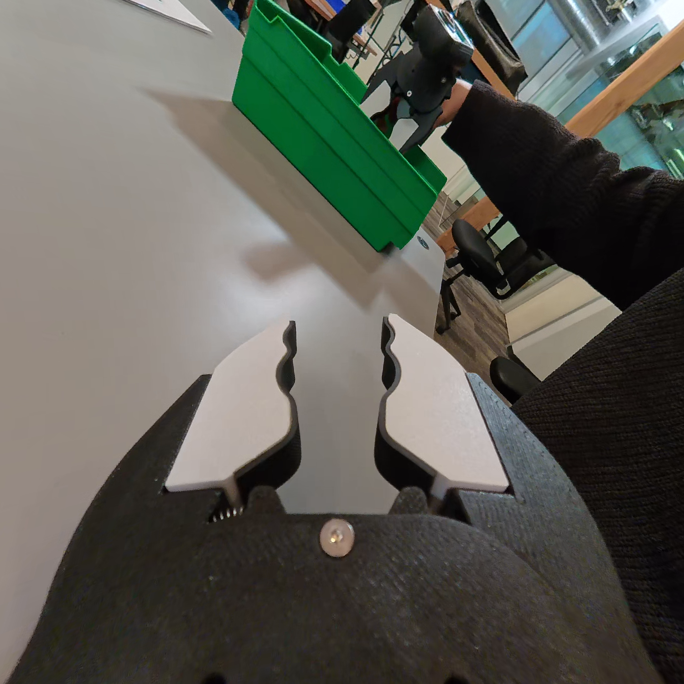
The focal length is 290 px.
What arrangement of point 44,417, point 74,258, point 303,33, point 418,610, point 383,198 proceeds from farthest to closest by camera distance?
point 303,33 > point 383,198 > point 74,258 > point 44,417 > point 418,610

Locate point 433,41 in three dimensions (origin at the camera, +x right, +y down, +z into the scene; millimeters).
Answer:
(92, -304, 290)

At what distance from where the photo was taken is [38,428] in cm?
10.8

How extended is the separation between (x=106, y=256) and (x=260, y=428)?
156mm

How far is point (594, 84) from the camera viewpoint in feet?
13.08

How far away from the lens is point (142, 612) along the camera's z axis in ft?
0.14

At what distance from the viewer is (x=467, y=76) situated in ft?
4.18

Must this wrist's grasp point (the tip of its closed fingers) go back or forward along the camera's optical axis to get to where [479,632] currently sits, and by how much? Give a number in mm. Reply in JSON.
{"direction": "back", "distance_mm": 104}

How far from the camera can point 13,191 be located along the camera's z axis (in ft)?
0.48

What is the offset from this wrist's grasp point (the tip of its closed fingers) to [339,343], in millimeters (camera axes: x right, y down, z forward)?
(-1, 11, 102)

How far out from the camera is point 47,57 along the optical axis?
0.686 ft

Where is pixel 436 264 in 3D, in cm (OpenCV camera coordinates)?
(18.1, -14.7, 54.8)

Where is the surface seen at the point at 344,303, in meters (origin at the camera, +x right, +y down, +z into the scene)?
(0.003, -0.038, 0.283)

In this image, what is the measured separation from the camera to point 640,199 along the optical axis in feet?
1.14

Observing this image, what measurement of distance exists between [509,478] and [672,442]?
234 millimetres

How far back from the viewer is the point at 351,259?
340mm

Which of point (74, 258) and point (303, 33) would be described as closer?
point (74, 258)

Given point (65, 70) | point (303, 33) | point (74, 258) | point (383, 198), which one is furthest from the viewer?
point (303, 33)

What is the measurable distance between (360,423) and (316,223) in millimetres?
236

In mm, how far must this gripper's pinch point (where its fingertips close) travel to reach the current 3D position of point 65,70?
290

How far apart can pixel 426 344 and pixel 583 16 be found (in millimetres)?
6633

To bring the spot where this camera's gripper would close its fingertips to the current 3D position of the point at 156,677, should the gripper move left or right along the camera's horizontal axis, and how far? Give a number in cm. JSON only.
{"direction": "left", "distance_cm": 2.3}

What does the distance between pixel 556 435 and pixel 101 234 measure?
38.1 centimetres

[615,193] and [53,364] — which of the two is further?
[615,193]

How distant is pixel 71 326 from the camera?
0.13m

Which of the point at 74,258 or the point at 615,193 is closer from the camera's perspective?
the point at 74,258

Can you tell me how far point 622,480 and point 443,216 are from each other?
489.6cm
